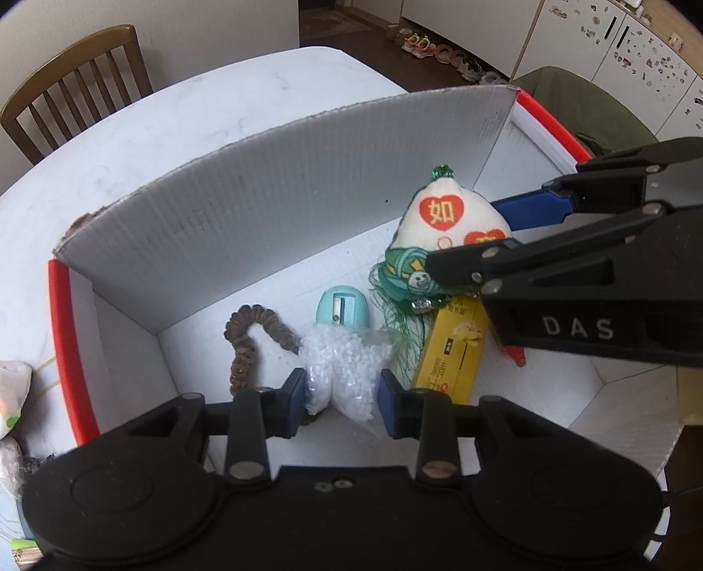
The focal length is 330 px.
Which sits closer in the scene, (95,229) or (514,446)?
(514,446)

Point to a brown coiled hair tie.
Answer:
[248, 343]

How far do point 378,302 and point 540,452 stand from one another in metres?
0.16

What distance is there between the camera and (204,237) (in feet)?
0.50

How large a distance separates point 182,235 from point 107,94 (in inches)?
36.75

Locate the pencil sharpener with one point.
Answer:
[342, 308]

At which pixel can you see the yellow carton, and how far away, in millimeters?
(453,352), 168 millimeters

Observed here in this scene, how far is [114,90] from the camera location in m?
0.61

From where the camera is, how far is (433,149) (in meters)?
0.18

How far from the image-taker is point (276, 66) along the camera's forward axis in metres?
0.32

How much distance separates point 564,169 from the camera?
158mm

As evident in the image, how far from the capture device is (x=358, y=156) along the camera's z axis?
0.529 feet

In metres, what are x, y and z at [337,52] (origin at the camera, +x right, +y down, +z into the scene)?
(-0.010, -0.330, 0.345)

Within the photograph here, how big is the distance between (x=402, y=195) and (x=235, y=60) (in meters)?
1.07

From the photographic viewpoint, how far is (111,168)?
0.831ft

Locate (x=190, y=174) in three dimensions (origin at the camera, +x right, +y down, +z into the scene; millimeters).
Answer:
(-63, -51, 117)

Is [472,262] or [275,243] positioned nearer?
[472,262]

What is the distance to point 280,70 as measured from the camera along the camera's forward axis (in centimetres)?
32.0

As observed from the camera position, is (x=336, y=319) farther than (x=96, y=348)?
Yes

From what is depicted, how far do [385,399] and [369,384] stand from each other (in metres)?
0.02
